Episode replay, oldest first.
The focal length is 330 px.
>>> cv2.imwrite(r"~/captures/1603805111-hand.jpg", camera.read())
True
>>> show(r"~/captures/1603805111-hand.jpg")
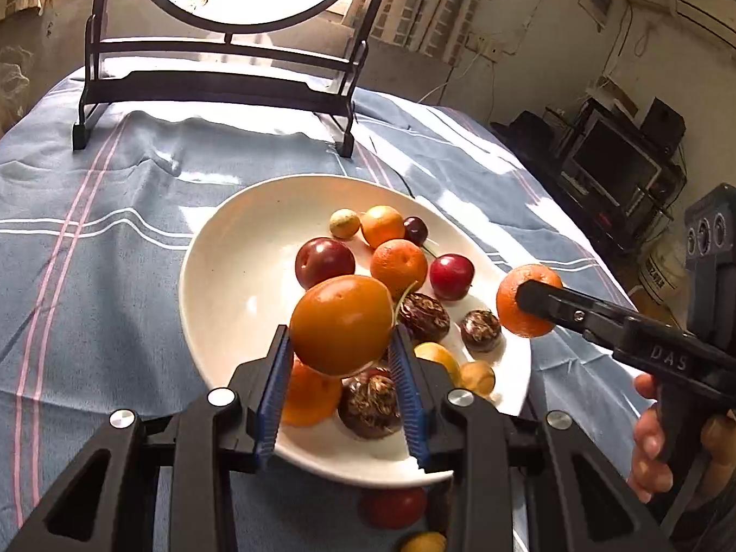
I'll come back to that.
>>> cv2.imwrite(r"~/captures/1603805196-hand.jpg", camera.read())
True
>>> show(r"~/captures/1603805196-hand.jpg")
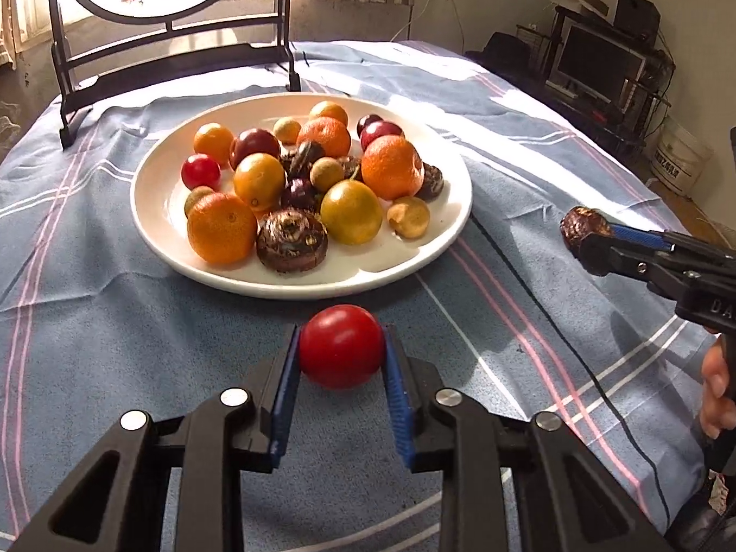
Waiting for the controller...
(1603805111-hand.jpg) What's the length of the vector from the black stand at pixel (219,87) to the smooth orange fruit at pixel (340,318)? Approx. 15.1 inches.
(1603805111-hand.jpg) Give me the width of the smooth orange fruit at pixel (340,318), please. Approx. 1.5 inches.
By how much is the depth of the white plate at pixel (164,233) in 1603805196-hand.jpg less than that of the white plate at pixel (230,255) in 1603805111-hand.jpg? 1.2 inches.
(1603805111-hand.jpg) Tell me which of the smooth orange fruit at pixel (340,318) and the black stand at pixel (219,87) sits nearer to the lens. The smooth orange fruit.
